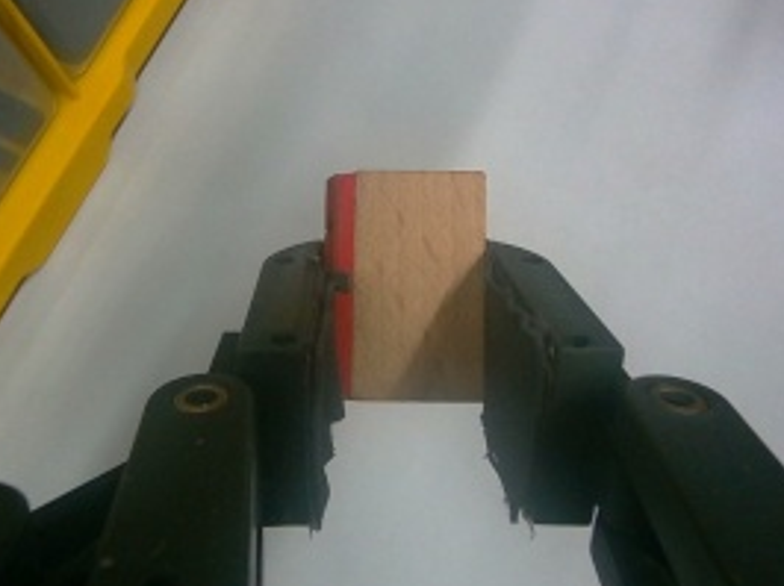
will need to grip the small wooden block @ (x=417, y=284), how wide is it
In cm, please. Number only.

1.8

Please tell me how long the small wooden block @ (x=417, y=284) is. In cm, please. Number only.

3.1

